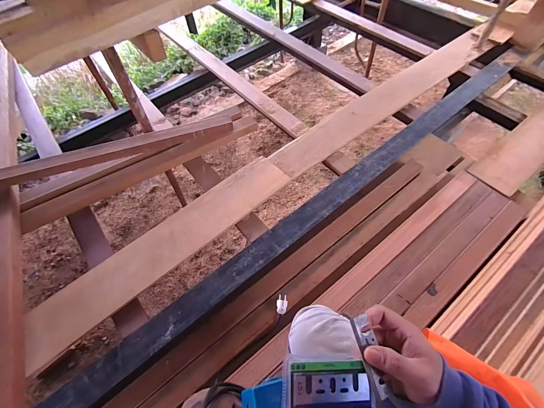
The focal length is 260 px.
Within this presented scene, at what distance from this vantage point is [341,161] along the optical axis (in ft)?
3.634

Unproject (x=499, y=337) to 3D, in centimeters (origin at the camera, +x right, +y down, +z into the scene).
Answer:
(58.2, 34.2, 65.7)

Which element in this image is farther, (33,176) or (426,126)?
(426,126)

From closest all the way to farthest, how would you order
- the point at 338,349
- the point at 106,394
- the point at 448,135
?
1. the point at 338,349
2. the point at 106,394
3. the point at 448,135

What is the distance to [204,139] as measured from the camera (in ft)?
3.845

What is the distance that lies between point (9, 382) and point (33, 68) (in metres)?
0.820

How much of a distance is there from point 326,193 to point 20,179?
1226 mm

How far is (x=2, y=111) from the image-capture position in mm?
1345

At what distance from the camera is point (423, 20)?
1891 mm

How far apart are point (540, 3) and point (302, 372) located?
2.196 meters

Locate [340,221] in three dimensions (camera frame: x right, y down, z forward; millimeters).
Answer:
(275, 69, 1038)

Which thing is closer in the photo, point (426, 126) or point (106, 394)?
point (106, 394)

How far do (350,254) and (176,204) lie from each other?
1663 mm

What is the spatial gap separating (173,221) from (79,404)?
610 millimetres

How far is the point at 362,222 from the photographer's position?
103.4 centimetres

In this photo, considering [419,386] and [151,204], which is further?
[151,204]

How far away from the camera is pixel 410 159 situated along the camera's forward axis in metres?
1.182

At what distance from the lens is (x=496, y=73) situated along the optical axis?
4.600 ft

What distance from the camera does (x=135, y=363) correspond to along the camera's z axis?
0.803 metres

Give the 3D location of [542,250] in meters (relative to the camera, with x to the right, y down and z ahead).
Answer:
(0.852, 0.147, 0.808)

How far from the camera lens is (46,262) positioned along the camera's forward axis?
2.031 meters

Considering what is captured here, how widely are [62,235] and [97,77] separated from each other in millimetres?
1310

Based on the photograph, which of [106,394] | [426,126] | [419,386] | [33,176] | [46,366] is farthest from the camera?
[46,366]
